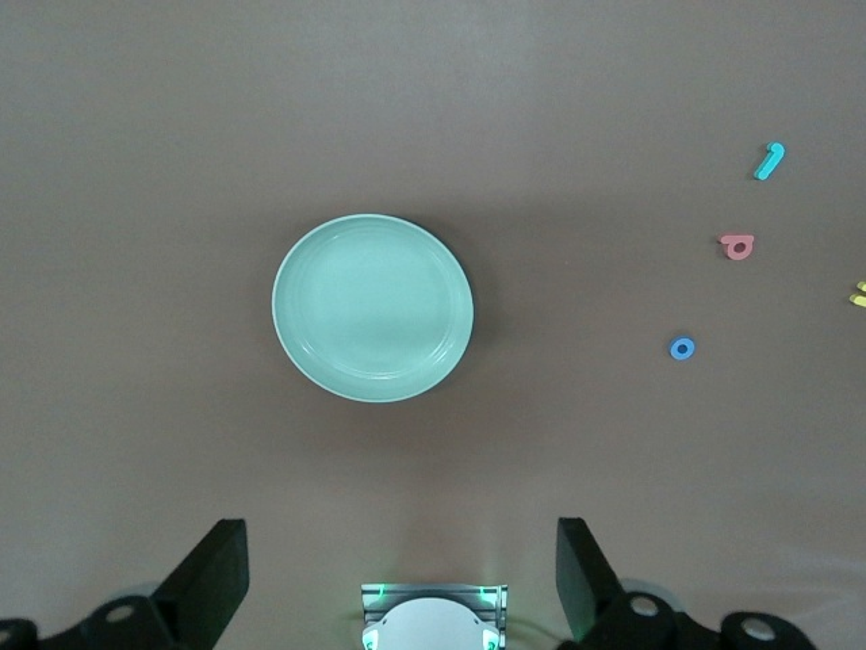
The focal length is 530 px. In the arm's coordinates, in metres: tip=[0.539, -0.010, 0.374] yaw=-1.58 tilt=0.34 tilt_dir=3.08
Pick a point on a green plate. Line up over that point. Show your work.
Green plate: pixel (371, 305)
Going straight down, the gripper lands at: (431, 237)
Offset right in the image ≈ -0.063 m
Offset up in the image ≈ -0.073 m
Image right, in the arm's axes = (cos(yaw), sin(yaw)) = (cos(-1.58), sin(-1.58)) = (-0.009, -1.000)
Image up, in the arm's axes = (-sin(yaw), cos(yaw)) = (1.000, -0.009)
Move = offset right × image right + offset up × image up = -0.063 × (-0.009, -1.000) + (-0.073) × (1.000, -0.009) = (-0.072, 0.064) m
Target = tip + move = (0.539, -0.010) + (-0.072, 0.064) = (0.467, 0.054) m
Length of the move = √((-0.072)² + 0.064²) = 0.096 m
Lined up to begin with (within 0.02 m)? 0.096 ≥ 0.02, so no
